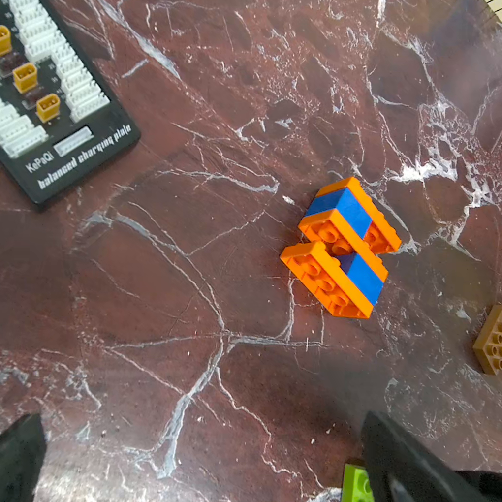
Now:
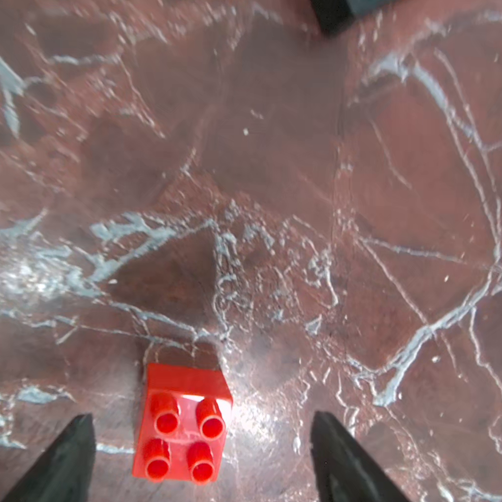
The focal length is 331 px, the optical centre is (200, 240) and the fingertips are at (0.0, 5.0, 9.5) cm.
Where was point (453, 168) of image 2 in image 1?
[168, 273]
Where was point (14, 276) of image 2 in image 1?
out of view
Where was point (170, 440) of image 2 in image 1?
out of view
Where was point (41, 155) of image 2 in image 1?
out of view
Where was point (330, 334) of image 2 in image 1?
[101, 435]
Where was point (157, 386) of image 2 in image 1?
out of view
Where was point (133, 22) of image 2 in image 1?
out of view
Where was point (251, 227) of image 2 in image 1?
[2, 371]
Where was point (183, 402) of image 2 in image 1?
out of view
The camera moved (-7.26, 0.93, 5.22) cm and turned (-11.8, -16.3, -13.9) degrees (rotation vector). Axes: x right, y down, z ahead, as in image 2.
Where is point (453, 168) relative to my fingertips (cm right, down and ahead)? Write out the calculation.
In image 1: (168, 273)
Lens distortion: small
Without the rotation = (168, 273) rotated by (11.8, 16.3, 13.9) degrees = (264, 208)
Disparity in x = 264 - 453 = -189 px
Pixels from centre = 264 - 200 = 64 px
Depth = (focal length · move right - pixels from centre · move ahead) / disparity = (331 · (-7.26) - 64 · 5.22) / (-189) = (-2403.06 - 334.08) / (-189) = -2737.14 / (-189) = 14.5 cm
Right of the camera = (x - centre x) · depth / focal length = (453 - 200) · 14.5 / 331 = 11.1 cm
Down from the camera = (y - centre y) · depth / focal length = (168 - 240) · 14.5 / 331 = -3.2 cm
Offset = (right, down, depth) - fingertips = (11.1, -3.2, 14.5) - (0.0, 5.0, 9.5) = (11.1, -8.2, 5.0) cm
Between the fingers? no
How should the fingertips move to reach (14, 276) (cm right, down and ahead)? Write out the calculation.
In image 1: out of view, so can't triangulate
Depth by eye ≈ 11.9 cm
Right of the camera = (x - centre x) · depth / focal length = (14 - 200) · 11.9 / 331 = -6.7 cm
Down from the camera = (y - centre y) · depth / focal length = (276 - 240) · 11.9 / 331 = 1.3 cm
Offset = (right, down, depth) - fingertips = (-6.7, 1.3, 11.9) - (0.0, 5.0, 9.5) = (-6.7, -3.7, 2.4) cm
Between the fingers? no
